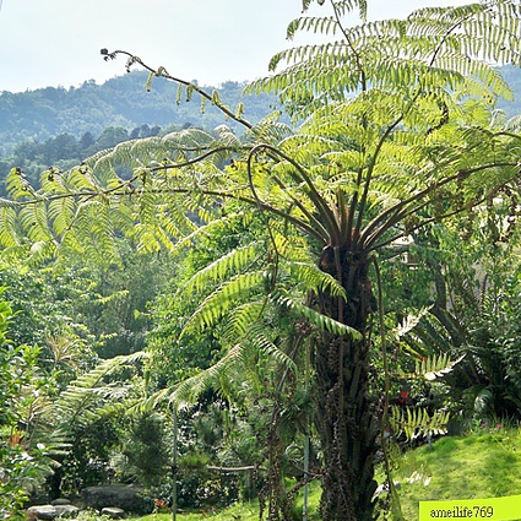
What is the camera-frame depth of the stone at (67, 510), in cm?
689.5
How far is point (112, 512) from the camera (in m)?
6.87
